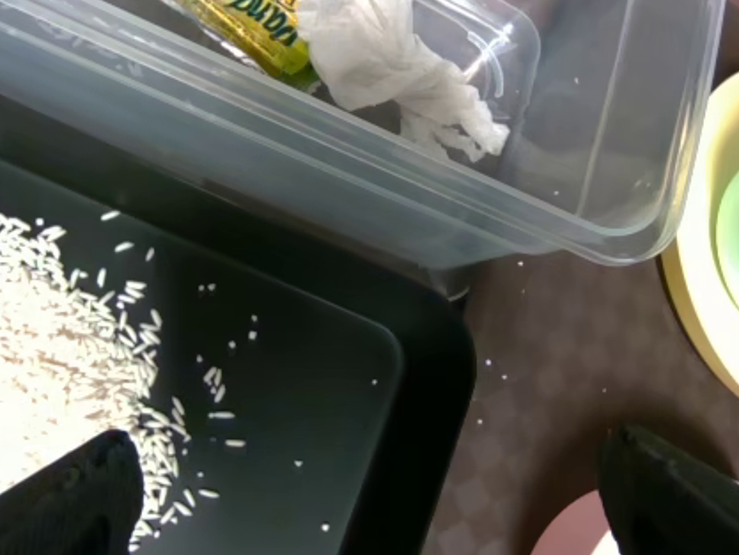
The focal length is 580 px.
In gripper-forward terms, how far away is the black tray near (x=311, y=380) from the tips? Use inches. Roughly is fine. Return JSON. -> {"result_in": 4}
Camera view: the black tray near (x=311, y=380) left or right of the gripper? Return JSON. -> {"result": "left"}
